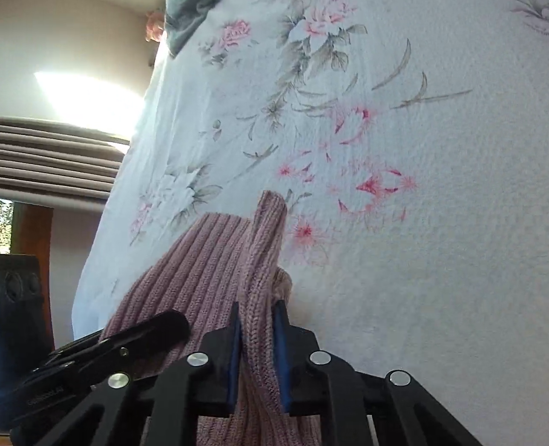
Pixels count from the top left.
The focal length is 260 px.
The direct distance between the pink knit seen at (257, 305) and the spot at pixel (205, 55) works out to 54.1 centimetres.
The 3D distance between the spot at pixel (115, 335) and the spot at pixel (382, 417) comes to 13.7 centimetres.
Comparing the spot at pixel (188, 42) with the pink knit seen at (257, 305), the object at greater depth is the spot at pixel (188, 42).
